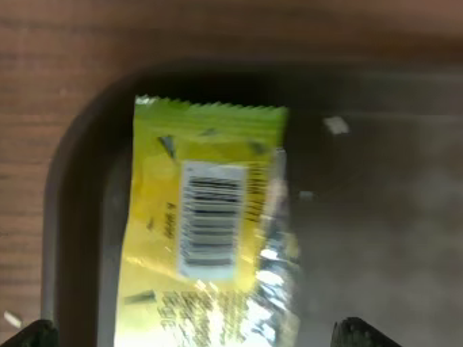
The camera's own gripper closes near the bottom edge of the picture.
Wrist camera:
* **range to the brown tray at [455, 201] from gripper tips:** 10.8 cm
